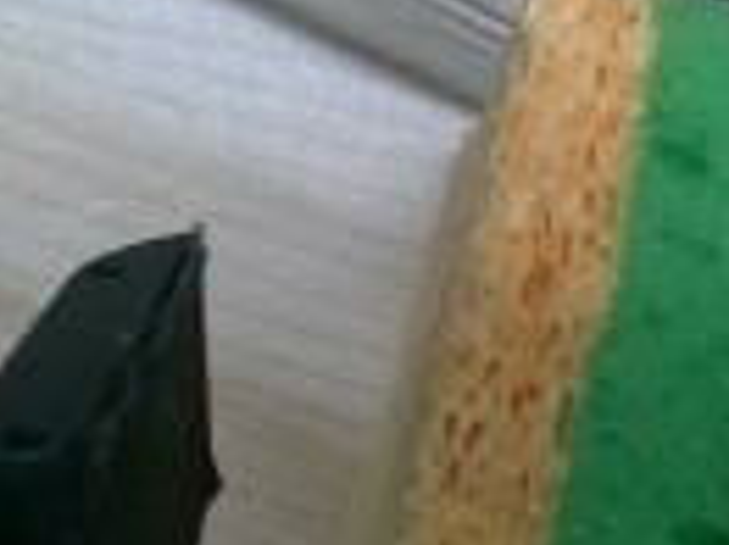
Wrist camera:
What depth would a depth sensor at the camera report for the point at (x=403, y=258)? In centimeters, please.
17.3
I need to know: is the point at (x=275, y=102) nearer the camera than the point at (x=659, y=108) is? Reply YES or NO.
NO
Does the point at (x=648, y=464) sit beyond the 5 centimetres mark from the camera? Reply YES or NO.
YES
